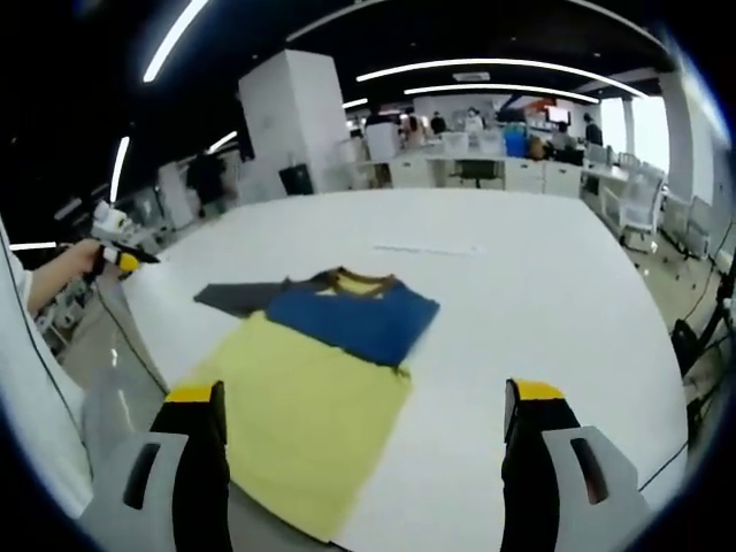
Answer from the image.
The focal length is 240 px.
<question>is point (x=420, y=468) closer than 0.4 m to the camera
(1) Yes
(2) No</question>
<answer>(1) Yes</answer>
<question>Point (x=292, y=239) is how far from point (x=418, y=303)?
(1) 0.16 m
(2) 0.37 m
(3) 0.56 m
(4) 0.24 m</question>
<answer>(3) 0.56 m</answer>
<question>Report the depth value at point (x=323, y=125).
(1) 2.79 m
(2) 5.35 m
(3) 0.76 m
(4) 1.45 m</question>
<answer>(1) 2.79 m</answer>
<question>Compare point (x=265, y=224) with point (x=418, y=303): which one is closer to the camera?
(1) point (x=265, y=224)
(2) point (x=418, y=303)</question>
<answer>(2) point (x=418, y=303)</answer>
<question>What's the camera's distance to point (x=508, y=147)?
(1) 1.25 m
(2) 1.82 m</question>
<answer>(2) 1.82 m</answer>
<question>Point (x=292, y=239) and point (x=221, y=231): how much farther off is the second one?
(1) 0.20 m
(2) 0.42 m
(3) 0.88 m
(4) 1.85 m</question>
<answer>(2) 0.42 m</answer>
